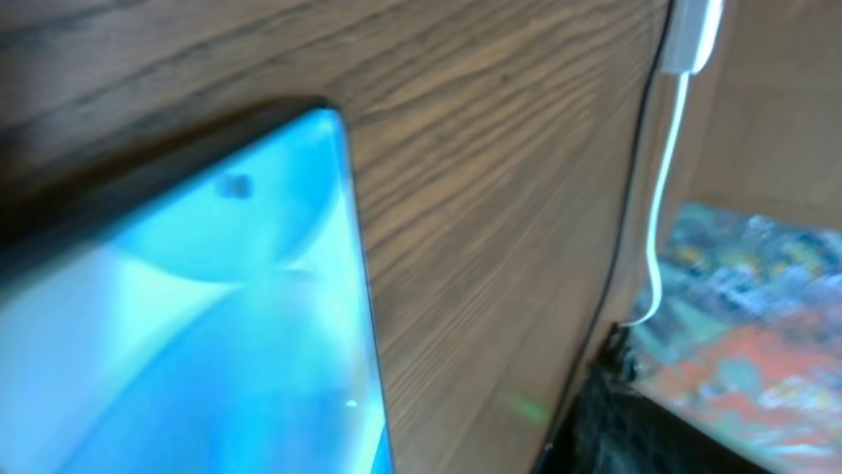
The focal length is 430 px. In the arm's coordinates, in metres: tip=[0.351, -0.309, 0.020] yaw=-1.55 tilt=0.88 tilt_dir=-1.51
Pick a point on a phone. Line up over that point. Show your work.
Phone: at (188, 340)
Spot straight below the gripper: (339, 341)
Gap right in the image ≈ -0.036 m
Gap up in the image ≈ 0.025 m
Image right, in the arm's axes = (cos(yaw), sin(yaw)) = (cos(-1.55), sin(-1.55)) = (0.021, -1.000)
Image up, in the arm's axes = (-sin(yaw), cos(yaw)) = (1.000, 0.021)
Move = gap right × image right + gap up × image up = -0.036 × (0.021, -1.000) + 0.025 × (1.000, 0.021) = (0.024, 0.037) m
Goal = tip + move = (0.351, -0.309) + (0.024, 0.037) = (0.375, -0.272) m
Length of the move = √(0.024² + 0.037²) = 0.044 m
Already lined up (within 0.02 m)? 0.044 ≥ 0.02, so no
